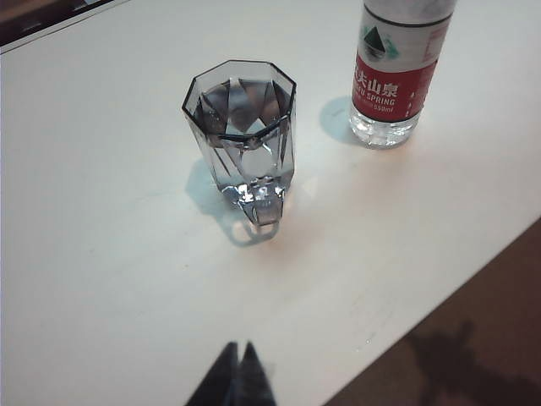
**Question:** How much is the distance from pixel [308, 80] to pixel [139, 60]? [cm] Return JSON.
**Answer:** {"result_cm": 20.7}

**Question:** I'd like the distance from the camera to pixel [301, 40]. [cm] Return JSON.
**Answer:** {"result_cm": 46.3}

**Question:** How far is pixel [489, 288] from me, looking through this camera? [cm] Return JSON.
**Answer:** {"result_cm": 28.7}

